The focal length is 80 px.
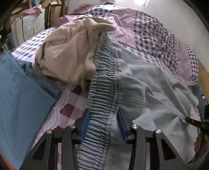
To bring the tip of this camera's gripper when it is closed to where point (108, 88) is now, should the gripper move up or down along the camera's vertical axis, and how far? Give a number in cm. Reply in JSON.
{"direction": "up", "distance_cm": 3.7}

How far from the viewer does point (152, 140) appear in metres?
0.059

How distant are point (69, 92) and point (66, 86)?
1.5 centimetres

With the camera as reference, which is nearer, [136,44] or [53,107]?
[53,107]

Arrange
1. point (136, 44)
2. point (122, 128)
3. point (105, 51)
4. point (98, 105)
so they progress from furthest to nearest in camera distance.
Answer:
point (136, 44), point (105, 51), point (98, 105), point (122, 128)

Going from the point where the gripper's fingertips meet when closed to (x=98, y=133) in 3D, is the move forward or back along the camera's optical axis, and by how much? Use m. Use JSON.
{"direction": "back", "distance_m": 0.036}

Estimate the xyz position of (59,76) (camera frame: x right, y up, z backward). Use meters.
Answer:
(-0.075, 0.025, -0.126)

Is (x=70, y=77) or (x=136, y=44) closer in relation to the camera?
(x=70, y=77)

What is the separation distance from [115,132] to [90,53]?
129 millimetres

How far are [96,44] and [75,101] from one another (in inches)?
4.53

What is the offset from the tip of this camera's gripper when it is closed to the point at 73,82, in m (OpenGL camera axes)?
(-0.050, 0.049, -0.001)

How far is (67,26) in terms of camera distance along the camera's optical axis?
12.2cm

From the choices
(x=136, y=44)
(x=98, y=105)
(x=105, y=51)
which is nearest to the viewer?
(x=98, y=105)

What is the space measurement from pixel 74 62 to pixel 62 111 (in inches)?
3.49

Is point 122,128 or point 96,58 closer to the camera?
point 122,128

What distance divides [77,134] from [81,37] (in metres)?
0.152

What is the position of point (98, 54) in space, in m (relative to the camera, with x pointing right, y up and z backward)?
(-0.008, 0.063, -0.131)

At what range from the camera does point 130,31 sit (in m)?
0.448

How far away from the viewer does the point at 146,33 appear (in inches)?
18.11

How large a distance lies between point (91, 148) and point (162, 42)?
889 mm

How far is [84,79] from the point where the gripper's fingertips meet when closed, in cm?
6.1

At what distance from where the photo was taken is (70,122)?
0.124 metres

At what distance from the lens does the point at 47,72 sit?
0.135m

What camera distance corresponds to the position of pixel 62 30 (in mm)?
114

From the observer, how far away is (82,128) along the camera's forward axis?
74 millimetres

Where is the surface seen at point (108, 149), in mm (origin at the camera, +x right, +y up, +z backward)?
(7, -83, -91)

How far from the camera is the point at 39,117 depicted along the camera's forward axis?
0.100 metres
